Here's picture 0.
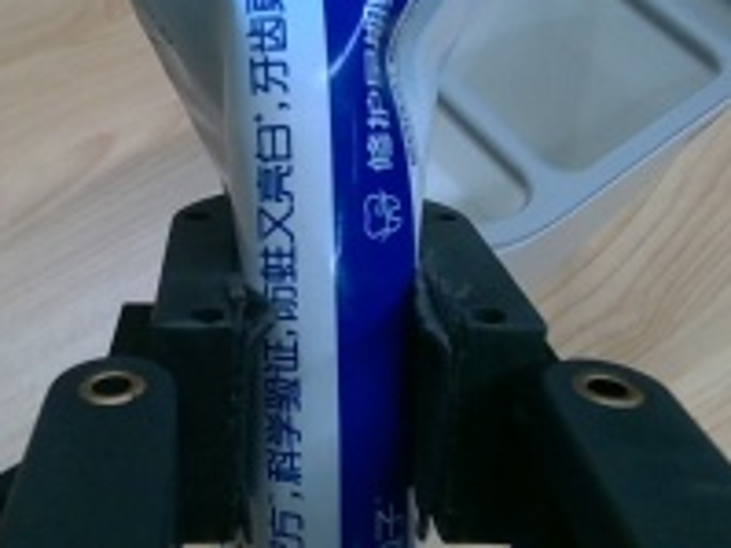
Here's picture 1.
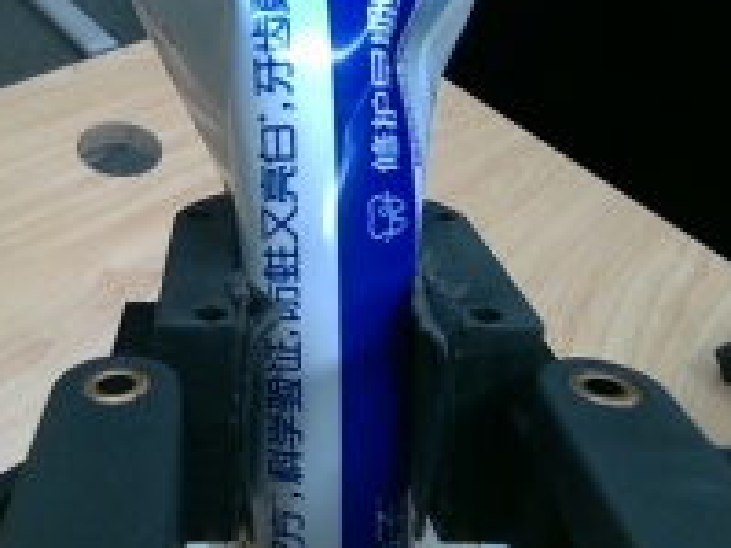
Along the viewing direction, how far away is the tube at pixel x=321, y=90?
Around 7.7cm
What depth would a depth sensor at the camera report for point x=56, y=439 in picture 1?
Around 6.2cm
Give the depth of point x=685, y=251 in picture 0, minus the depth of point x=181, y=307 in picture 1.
26.4cm
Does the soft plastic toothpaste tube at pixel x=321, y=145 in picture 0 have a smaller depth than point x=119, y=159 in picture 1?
Yep
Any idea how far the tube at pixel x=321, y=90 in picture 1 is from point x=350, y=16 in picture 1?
Around 0.7cm
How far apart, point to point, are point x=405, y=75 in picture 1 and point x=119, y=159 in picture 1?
Around 38.9cm
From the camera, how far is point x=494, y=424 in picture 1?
Around 8.2cm
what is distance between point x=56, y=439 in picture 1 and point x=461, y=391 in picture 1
Around 3.8cm
